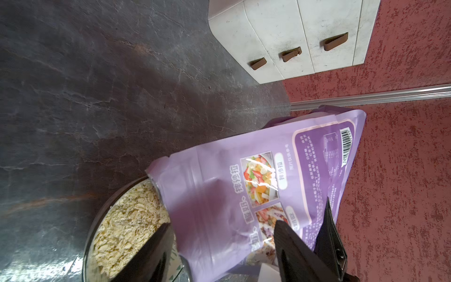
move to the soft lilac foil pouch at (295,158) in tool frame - Right: 6.5 cm; up: 0.9 cm; forward: 5.9 cm
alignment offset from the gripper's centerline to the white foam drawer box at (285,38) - Right: 11.9 cm; up: 11.3 cm
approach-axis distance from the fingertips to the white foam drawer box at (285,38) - 29.0 cm
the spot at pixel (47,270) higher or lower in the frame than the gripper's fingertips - Lower
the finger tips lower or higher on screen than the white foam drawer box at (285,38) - Lower
